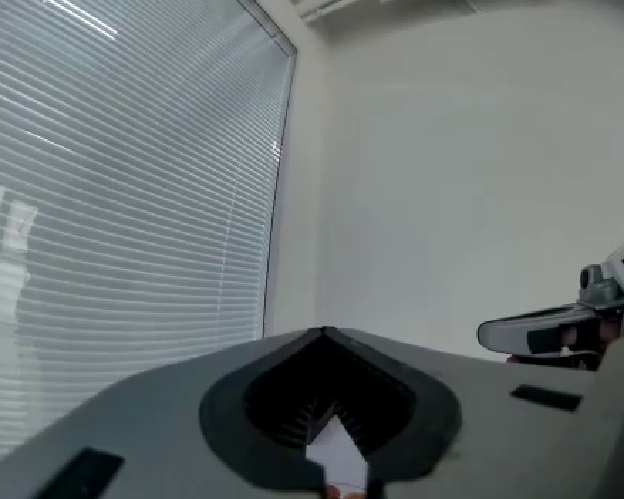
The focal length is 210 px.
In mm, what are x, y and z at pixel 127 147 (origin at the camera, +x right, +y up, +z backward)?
(-412, 216, -356)

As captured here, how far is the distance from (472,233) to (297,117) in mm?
861

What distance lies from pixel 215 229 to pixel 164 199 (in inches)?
6.43

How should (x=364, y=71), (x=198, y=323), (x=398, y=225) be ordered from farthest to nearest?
(x=364, y=71) > (x=398, y=225) > (x=198, y=323)

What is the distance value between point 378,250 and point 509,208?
511 millimetres

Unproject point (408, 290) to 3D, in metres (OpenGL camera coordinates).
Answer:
(0.349, -0.154, -0.739)

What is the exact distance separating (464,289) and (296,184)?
0.739 metres

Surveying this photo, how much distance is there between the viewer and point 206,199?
0.547m

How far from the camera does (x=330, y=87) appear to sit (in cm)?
105.7

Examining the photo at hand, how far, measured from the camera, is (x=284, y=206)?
78.0cm

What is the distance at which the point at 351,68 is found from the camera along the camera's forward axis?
39.53 inches

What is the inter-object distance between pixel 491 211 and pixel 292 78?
1.019 metres

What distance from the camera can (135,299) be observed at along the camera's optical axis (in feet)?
1.296

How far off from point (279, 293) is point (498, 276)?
755 mm

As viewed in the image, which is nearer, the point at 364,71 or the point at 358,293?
the point at 358,293

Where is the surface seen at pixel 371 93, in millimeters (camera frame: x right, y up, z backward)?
(310, 807, -917)

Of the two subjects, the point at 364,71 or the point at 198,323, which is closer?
the point at 198,323

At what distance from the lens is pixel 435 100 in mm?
749

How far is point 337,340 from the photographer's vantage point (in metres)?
0.097

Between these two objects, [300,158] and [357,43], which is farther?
[357,43]

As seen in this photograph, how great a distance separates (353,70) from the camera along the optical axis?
0.997 meters

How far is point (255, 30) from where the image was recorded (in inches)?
24.76

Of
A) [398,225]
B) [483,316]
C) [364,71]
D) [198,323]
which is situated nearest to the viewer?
[198,323]
